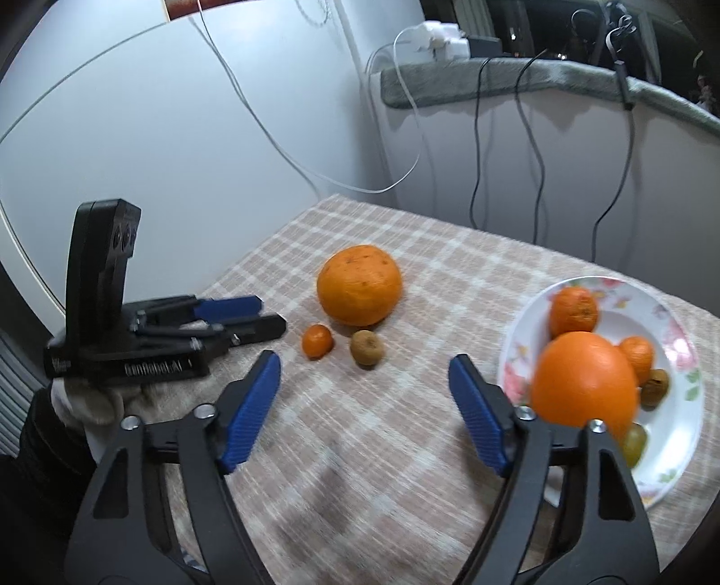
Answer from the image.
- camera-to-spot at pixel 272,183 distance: 397 mm
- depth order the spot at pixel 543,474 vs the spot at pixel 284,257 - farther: the spot at pixel 284,257
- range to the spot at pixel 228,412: 70 mm
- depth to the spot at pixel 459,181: 468 mm
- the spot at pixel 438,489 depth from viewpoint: 128 mm
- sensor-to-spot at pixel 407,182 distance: 556 mm
